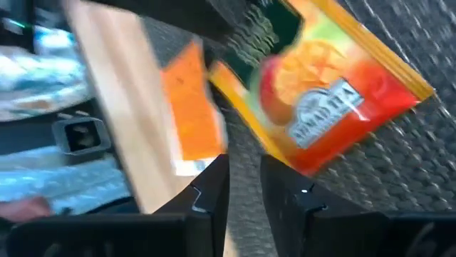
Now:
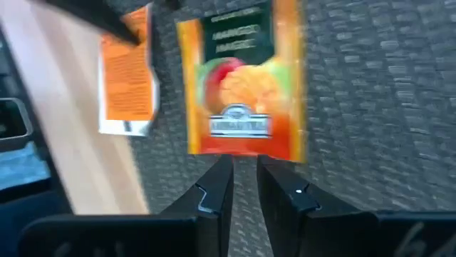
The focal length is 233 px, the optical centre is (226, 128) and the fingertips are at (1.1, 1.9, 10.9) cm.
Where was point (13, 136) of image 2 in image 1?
[93, 146]
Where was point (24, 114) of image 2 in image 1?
[101, 127]
